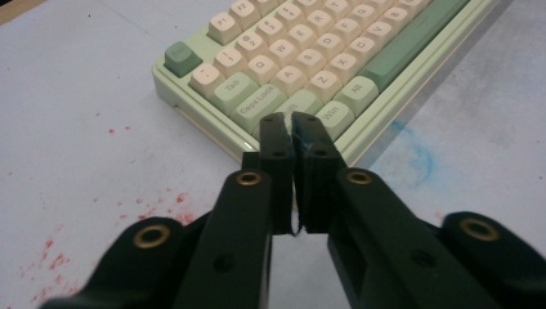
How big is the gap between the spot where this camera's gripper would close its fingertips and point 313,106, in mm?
56

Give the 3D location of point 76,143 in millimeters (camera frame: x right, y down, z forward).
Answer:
(-141, -8, 199)

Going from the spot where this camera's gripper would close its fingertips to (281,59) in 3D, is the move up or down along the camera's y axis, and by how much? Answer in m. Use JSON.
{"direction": "up", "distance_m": 0.055}

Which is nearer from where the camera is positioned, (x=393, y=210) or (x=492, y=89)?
(x=393, y=210)

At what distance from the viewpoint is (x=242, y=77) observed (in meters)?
0.168

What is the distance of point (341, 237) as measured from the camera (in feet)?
0.261

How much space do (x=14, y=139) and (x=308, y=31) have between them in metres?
0.229

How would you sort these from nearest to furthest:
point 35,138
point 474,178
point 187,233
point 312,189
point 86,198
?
point 187,233
point 312,189
point 474,178
point 86,198
point 35,138

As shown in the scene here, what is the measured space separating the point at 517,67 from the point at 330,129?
14.9 cm

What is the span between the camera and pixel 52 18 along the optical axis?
0.955 feet

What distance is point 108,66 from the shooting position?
0.790 feet

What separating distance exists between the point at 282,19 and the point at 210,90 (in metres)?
0.073

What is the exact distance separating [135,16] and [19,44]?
0.115m

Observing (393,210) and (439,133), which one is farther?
(439,133)

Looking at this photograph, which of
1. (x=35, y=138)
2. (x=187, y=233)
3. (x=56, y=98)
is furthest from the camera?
(x=56, y=98)

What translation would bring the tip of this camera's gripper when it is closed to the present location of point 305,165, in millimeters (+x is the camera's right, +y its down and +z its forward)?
(5, 8, -20)

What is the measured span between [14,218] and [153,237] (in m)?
0.176

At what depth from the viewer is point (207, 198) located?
0.166m

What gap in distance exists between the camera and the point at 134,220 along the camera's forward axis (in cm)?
16.3

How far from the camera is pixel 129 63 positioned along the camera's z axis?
23.9 cm

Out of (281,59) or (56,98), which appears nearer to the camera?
(281,59)

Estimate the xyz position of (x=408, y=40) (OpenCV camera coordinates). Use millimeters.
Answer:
(85, -72, 174)

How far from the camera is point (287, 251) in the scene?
0.145 m

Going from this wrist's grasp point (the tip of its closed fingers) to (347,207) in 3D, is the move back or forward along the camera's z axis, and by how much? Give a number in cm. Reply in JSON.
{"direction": "back", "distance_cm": 3.6}

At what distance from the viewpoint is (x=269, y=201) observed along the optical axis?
0.233ft

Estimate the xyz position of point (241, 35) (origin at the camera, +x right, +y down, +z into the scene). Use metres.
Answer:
(-0.022, -0.083, 0.194)

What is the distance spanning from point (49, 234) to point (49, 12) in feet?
0.865
